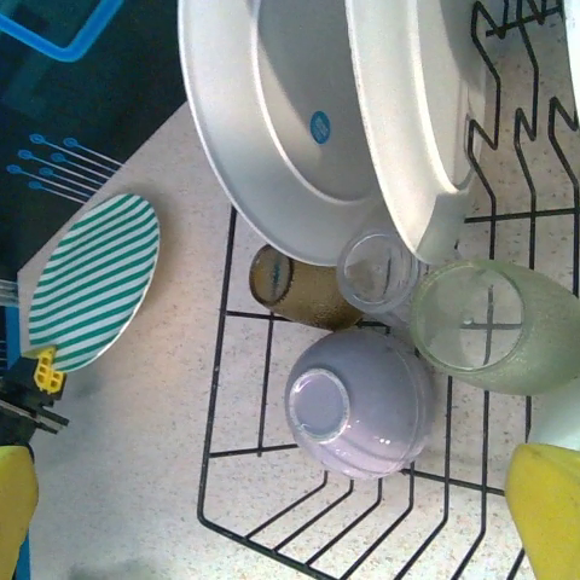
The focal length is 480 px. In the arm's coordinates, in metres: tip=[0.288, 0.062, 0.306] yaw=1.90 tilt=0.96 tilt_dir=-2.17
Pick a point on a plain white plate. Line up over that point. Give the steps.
Plain white plate: at (421, 69)
Where the gripper would land: (536, 432)
Error right in the picture ≈ 0.002 m
Error up in the picture ≈ 0.156 m
Picture right, in the arm's axes = (cos(yaw), sin(yaw)) = (cos(1.90), sin(1.90)) = (-0.323, 0.946)
Picture up, in the arm's axes = (-sin(yaw), cos(yaw)) = (-0.946, -0.323)
Move = error right × picture right + error up × picture up = 0.002 × (-0.323, 0.946) + 0.156 × (-0.946, -0.323) = (-0.148, -0.048) m
Target = tip + move = (0.288, 0.062) + (-0.148, -0.048) = (0.140, 0.014) m
Length of the move = √((-0.148)² + (-0.048)²) = 0.156 m
Lined up before moving (within 0.02 m)? 0.156 ≥ 0.02, so no
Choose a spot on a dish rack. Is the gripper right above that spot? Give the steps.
Dish rack: at (219, 492)
Where the gripper would land: (536, 432)
Error right in the picture ≈ -0.323 m
Error up in the picture ≈ -0.066 m
Picture right, in the arm's axes = (cos(yaw), sin(yaw)) = (cos(1.90), sin(1.90)) = (-0.323, 0.946)
Picture up, in the arm's axes = (-sin(yaw), cos(yaw)) = (-0.946, -0.323)
Move = error right × picture right + error up × picture up = -0.323 × (-0.323, 0.946) + (-0.066) × (-0.946, -0.323) = (0.167, -0.284) m
Target = tip + move = (0.288, 0.062) + (0.167, -0.284) = (0.455, -0.222) m
Length of the move = √(0.167² + (-0.284)²) = 0.329 m
Lined up (within 0.02 m)? 0.329 ≥ 0.02, so no
